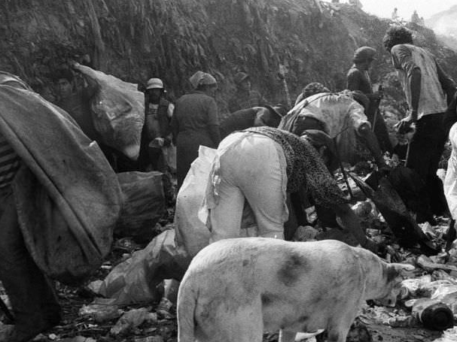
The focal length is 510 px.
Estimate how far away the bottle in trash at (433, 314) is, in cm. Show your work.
Endpoints: (412, 314), (453, 314)
Actual span ≈ 23.5 cm
Span in pixels = 453 − 412 = 41 px
Distance from the camera = focal length × actual span / span in pixels = 510 × 23.5 / 41 = 292.3 cm
